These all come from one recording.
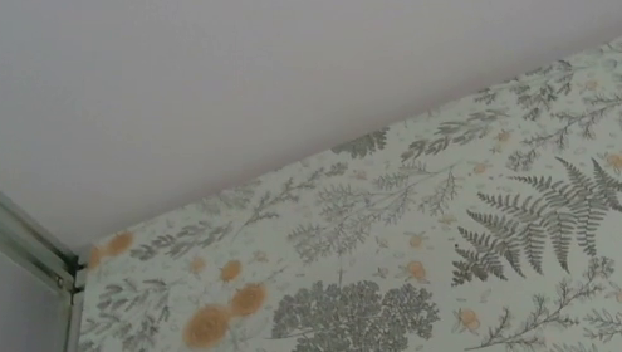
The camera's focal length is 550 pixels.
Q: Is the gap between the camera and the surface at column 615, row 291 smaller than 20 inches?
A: Yes
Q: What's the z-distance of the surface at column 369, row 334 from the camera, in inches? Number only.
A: 15.4
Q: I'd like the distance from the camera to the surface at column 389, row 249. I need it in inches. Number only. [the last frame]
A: 17.1
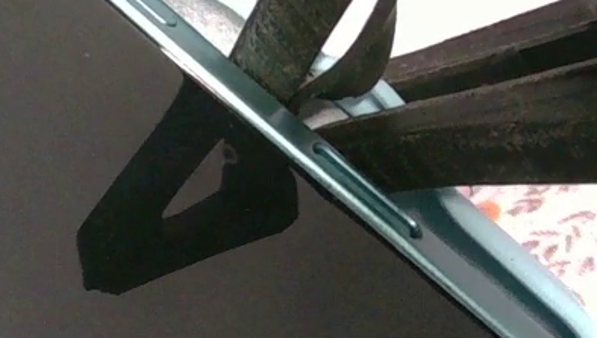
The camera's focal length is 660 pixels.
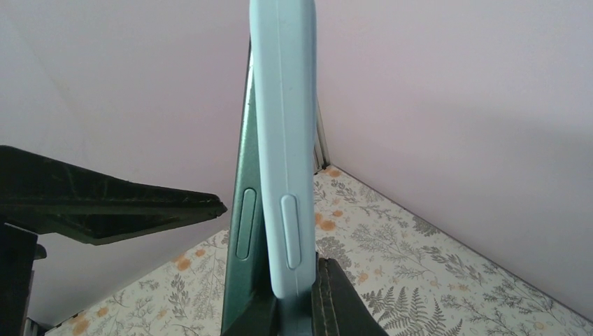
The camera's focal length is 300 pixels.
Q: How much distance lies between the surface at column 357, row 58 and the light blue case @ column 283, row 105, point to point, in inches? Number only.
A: 20.6
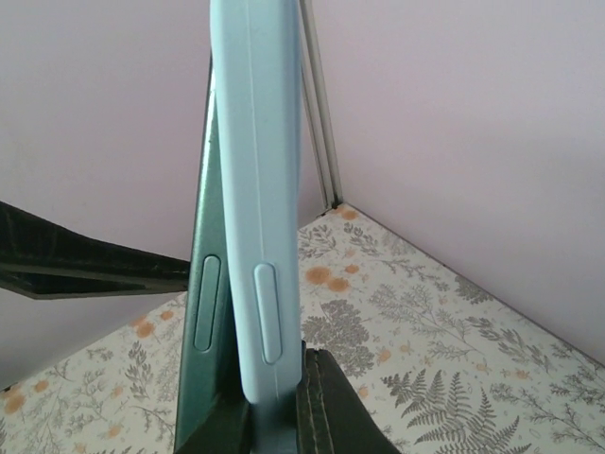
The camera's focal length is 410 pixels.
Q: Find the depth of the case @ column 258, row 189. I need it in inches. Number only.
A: 2.4
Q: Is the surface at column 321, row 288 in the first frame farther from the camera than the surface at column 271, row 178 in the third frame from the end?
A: Yes
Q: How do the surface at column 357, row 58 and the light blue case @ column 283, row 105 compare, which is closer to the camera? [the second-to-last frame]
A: light blue case @ column 283, row 105
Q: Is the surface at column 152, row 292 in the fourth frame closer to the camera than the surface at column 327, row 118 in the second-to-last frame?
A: Yes
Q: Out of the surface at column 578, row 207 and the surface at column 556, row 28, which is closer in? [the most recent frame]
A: surface at column 556, row 28
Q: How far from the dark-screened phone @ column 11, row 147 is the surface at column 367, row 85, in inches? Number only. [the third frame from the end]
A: 2.0
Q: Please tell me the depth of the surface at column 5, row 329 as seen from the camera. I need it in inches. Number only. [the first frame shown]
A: 19.3
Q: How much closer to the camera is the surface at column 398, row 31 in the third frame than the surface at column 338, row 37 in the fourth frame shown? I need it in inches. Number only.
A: 6.3
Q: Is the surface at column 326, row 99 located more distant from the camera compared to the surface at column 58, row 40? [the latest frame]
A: Yes
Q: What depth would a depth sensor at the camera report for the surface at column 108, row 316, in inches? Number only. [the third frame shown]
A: 22.1
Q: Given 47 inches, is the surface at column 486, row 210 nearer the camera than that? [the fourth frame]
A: Yes
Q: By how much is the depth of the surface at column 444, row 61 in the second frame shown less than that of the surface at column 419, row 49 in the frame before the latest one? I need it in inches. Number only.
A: 12.4
